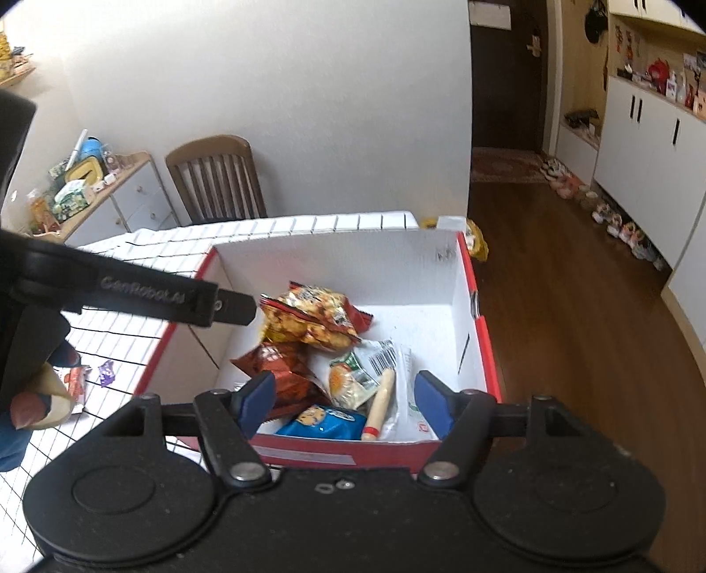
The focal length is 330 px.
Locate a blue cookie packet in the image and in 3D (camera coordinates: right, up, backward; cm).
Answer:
(321,420), at (-2.0, -10.0, -25.9)

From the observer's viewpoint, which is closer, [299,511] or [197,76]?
[299,511]

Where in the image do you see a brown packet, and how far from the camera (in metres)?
(282, 370), 0.292 metres

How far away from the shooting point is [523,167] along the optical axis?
2.226 meters

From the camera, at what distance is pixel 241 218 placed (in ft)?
4.169

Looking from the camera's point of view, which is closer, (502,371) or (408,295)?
(408,295)

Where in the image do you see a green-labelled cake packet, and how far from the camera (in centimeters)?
(353,378), 28.8 centimeters

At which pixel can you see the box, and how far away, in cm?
(76, 381), 34.2 cm

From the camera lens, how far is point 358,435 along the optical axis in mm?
251

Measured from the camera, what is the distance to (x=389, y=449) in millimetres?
187

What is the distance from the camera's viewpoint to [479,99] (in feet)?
7.089

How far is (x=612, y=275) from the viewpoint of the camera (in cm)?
135.6

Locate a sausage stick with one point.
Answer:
(379, 405)

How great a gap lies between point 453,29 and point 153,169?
50.57 inches

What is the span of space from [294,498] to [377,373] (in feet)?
0.848

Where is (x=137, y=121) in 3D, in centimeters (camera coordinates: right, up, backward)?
(-87.6, 74.8, -101.5)

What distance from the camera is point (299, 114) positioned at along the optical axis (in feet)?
3.381

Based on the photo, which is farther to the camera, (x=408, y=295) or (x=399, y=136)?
(x=399, y=136)

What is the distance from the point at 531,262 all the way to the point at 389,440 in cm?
159.2

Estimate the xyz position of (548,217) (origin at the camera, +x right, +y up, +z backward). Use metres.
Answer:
(1.290, 0.532, -1.767)

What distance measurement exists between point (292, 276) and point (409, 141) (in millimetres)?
932

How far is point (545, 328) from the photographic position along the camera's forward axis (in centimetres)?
122.4
